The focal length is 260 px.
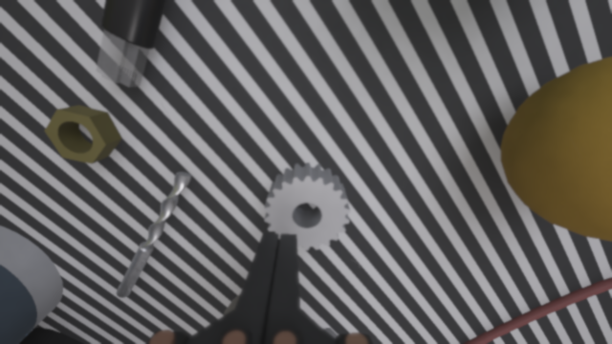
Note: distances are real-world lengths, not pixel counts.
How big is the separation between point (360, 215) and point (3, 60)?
0.155 meters

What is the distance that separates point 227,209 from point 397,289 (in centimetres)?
10.0

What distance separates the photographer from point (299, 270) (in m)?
0.138

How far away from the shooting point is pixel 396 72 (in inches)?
3.93

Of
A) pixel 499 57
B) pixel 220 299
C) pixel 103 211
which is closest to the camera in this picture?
pixel 499 57

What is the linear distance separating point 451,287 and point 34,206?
21.2 cm

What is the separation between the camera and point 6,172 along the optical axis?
11.6 cm

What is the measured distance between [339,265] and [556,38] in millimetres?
128

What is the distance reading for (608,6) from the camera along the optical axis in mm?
92

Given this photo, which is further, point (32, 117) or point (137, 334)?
point (137, 334)

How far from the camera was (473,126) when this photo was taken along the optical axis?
0.108m

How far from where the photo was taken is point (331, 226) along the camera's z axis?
109 mm

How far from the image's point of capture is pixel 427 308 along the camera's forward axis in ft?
0.486

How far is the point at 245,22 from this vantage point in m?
0.094

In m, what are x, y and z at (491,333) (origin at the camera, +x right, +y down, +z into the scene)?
(0.107, 0.094, 0.151)

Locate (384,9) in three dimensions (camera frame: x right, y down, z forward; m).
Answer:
(0.028, -0.057, 0.092)
